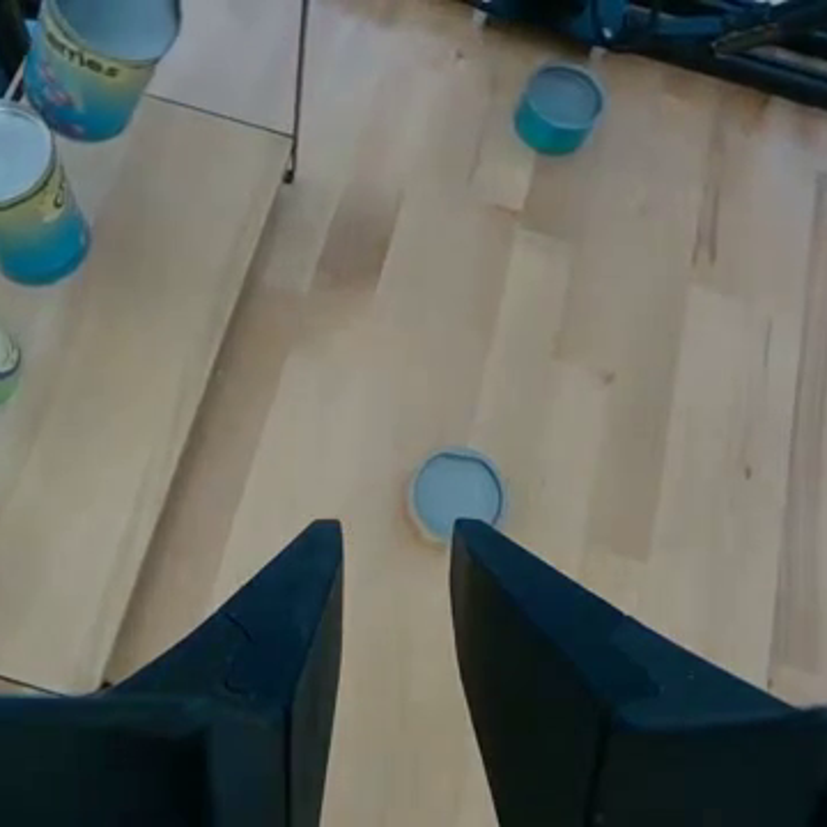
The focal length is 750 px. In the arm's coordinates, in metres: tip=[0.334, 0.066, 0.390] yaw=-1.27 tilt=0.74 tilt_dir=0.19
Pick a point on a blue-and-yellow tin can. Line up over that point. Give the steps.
Blue-and-yellow tin can: at (104, 37)
Going straight down, the gripper lands at: (279, 682)
Gap right in the image ~ -0.106 m
Gap up in the image ~ 0.301 m
Image right, in the arm's axes = (cos(yaw), sin(yaw)) = (cos(-1.27), sin(-1.27)) = (0.296, -0.955)
Image up, in the arm's axes = (-sin(yaw), cos(yaw)) = (0.955, 0.296)
Move = gap right * image right + gap up * image up = -0.106 * (0.296, -0.955) + 0.301 * (0.955, 0.296) = (0.256, 0.190) m
Target = tip + move = (0.334, 0.066) + (0.256, 0.190) = (0.590, 0.256) m
Length of the move = sqrt(0.256**2 + 0.190**2) = 0.319 m
Lined up before the move (within 0.02 m)? 0.319 >= 0.02, so no
